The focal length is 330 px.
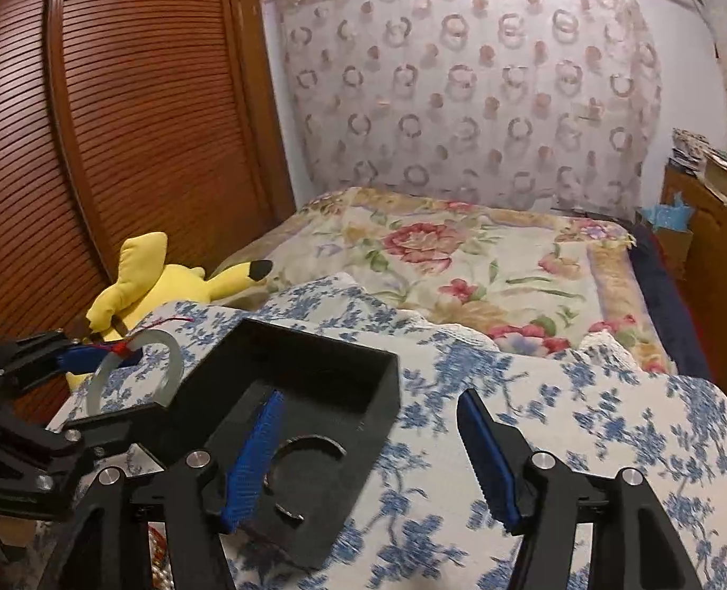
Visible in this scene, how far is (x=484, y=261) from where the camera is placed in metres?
0.898

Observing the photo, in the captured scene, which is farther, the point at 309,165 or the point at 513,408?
the point at 309,165

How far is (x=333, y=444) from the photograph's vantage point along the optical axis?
193 millimetres

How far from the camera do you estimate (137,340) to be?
161mm

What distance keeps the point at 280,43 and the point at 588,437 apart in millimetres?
2425

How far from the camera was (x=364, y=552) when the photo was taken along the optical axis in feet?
0.459

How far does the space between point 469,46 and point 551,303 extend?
154.7 centimetres

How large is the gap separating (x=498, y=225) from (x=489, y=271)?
0.317 meters

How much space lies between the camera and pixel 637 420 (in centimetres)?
16.4

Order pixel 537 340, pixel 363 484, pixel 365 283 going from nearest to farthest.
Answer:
1. pixel 363 484
2. pixel 537 340
3. pixel 365 283

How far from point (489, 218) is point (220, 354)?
111.5 cm

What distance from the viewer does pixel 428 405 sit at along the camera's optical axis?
0.720 feet

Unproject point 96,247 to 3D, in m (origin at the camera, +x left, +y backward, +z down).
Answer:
(0.698, -0.637, -0.137)

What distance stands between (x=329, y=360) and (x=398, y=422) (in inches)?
2.51

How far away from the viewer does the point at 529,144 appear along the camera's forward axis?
1539 millimetres

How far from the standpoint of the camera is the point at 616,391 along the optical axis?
0.189 meters

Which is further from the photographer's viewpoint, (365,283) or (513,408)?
(365,283)

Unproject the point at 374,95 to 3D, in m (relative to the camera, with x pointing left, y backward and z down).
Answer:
(-0.062, -1.708, -1.210)

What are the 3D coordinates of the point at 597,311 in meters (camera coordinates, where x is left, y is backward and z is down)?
(-0.570, -0.647, 0.031)

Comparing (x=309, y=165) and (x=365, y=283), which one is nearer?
(x=365, y=283)

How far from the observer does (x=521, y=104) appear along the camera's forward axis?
4.692ft

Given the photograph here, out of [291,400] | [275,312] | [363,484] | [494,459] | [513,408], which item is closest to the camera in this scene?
[494,459]

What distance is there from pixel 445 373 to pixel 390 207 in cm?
111.3
